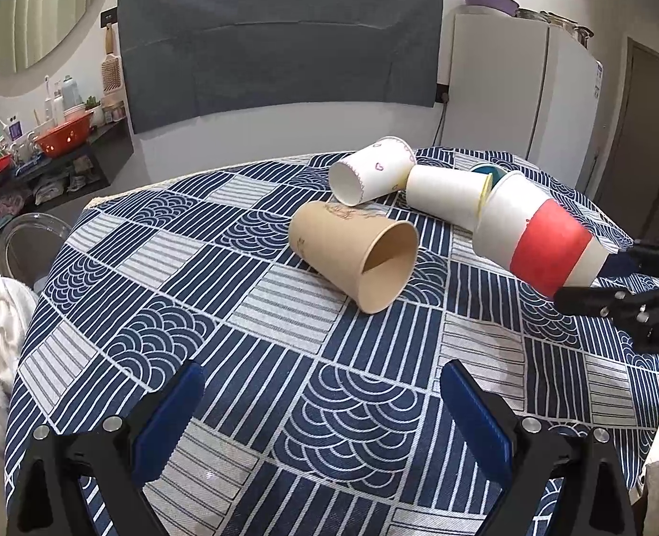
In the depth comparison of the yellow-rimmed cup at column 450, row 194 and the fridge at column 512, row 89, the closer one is the yellow-rimmed cup.
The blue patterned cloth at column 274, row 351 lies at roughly 0.184 metres from the camera.
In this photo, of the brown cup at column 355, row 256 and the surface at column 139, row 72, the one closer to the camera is the brown cup at column 355, row 256.
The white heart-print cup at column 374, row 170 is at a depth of 0.302 metres.
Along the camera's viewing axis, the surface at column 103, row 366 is 0.158 metres out.
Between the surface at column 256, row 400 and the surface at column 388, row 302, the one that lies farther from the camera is the surface at column 388, row 302.
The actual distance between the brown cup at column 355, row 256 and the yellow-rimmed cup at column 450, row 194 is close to 0.170 metres.
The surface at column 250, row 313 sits 0.209 metres from the camera.
